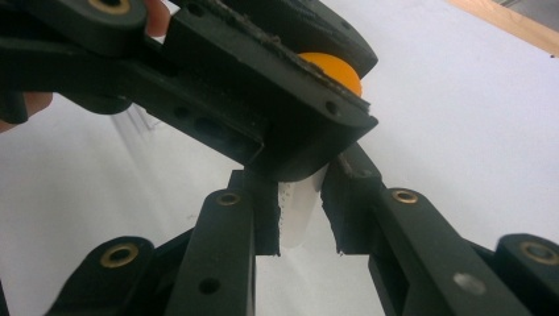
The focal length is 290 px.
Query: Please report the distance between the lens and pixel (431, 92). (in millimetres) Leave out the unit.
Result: 262
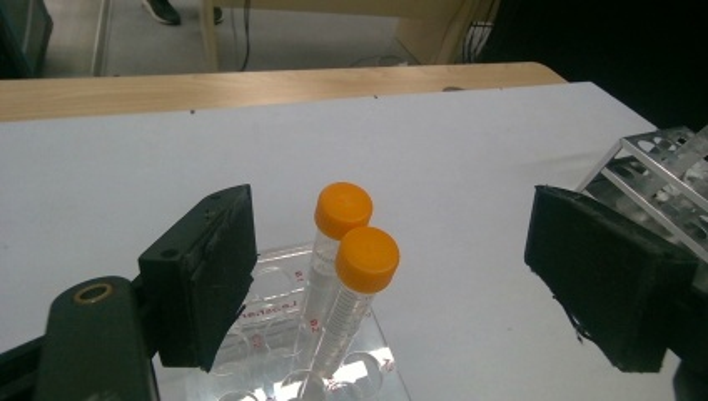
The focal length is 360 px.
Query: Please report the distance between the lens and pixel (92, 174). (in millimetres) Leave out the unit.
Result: 269
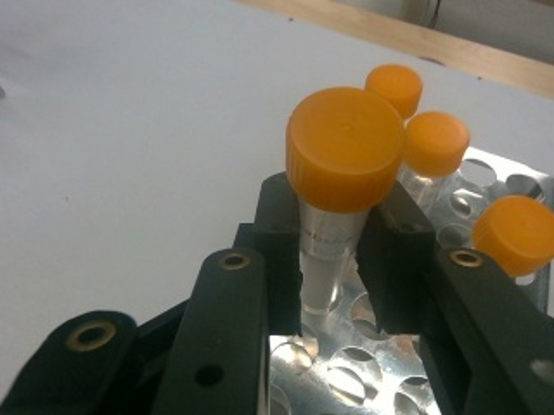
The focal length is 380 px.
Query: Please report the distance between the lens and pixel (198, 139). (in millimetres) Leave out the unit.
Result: 289
